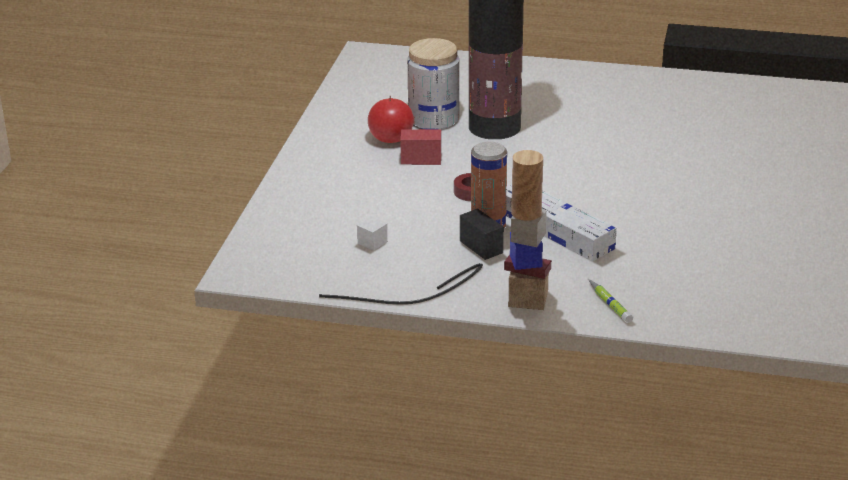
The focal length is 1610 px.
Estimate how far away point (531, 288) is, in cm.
222.2
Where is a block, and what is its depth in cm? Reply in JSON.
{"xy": [528, 230], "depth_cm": 217.5}
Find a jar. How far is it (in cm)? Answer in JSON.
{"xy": [433, 83], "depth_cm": 264.0}
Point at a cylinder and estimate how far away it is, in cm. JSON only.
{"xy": [527, 185], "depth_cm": 214.2}
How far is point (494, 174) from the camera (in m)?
2.351
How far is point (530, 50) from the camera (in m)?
4.349
